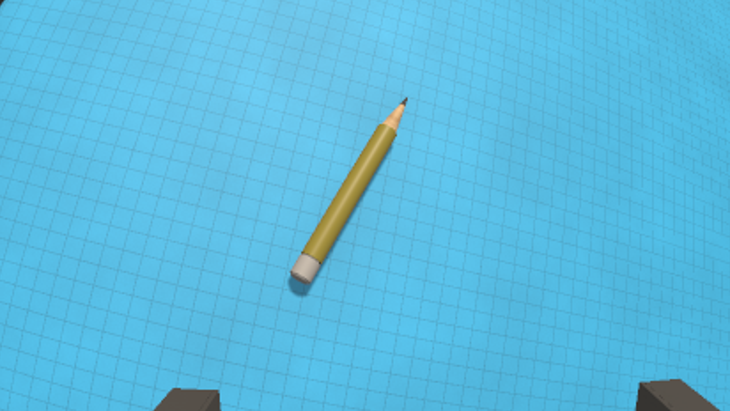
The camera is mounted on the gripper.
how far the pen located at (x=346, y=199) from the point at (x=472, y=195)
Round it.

3 inches.

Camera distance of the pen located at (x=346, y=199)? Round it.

11 inches.

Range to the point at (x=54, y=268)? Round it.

9 inches.

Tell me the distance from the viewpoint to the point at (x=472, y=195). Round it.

12 inches.

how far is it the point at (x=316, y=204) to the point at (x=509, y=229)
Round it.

4 inches.

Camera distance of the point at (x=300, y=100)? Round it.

11 inches.

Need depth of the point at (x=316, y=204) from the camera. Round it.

11 inches.

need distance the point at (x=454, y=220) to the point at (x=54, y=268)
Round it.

8 inches.

